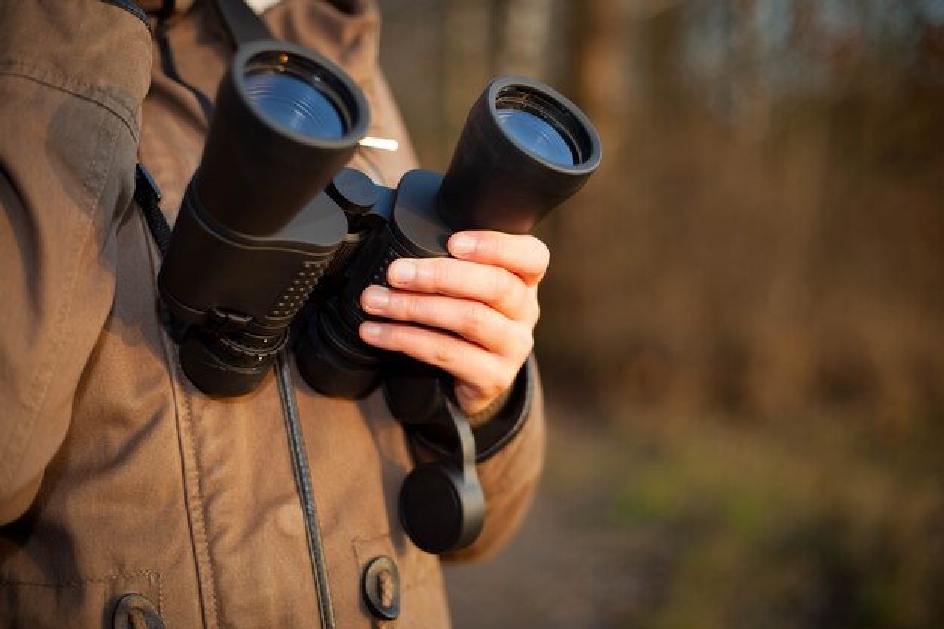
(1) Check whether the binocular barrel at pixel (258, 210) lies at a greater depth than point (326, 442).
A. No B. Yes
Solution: A
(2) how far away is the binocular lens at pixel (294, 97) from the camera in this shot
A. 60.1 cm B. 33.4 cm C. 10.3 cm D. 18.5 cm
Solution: A
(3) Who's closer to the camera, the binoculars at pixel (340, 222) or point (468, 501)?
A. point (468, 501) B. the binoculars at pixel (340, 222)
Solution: B
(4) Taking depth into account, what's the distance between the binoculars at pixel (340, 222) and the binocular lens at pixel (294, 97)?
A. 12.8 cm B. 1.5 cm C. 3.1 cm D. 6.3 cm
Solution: D
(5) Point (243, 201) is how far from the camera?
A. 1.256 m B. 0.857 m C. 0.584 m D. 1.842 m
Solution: C
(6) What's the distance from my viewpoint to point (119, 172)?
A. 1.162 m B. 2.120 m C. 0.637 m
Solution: C
